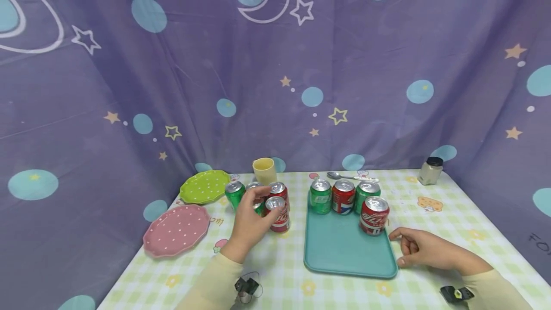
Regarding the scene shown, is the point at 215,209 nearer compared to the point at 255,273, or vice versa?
the point at 255,273

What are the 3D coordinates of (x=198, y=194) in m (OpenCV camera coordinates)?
(-0.311, 0.163, 0.772)

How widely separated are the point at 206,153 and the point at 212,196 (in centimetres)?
20.7

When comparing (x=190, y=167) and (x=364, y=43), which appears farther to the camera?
(x=190, y=167)

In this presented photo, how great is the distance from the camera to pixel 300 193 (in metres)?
0.722

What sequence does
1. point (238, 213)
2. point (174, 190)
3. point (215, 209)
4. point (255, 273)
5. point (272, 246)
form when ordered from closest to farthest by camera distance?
point (238, 213)
point (255, 273)
point (272, 246)
point (215, 209)
point (174, 190)

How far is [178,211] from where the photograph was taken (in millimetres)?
698

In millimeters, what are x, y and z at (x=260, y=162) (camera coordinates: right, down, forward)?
(-74, 31, 744)

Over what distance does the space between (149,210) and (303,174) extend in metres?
0.551

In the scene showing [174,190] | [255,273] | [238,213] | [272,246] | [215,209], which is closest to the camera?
[238,213]

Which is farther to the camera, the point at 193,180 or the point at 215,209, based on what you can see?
the point at 193,180

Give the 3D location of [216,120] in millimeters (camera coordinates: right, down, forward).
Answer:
(-237, -143, 757)

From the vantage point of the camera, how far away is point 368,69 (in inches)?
24.67

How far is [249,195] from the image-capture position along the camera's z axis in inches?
17.64

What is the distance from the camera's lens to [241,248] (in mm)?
405

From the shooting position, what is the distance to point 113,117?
0.552m

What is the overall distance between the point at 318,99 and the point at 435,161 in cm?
43.1

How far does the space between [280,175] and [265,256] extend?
1.150 feet

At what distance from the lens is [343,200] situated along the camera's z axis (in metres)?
0.593

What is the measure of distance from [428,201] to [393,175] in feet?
0.480

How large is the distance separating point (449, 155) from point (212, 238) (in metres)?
0.846

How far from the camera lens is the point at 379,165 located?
791mm

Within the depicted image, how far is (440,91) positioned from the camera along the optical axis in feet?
1.876
